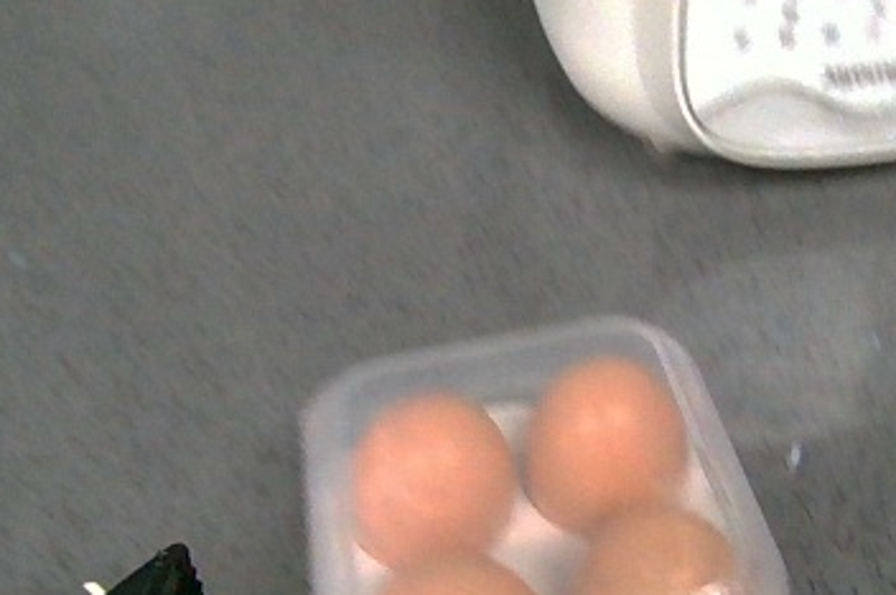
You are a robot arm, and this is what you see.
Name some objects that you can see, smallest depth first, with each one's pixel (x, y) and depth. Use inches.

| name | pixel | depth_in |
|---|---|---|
| brown egg | [434, 474] | 8.9 |
| brown egg | [607, 436] | 9.3 |

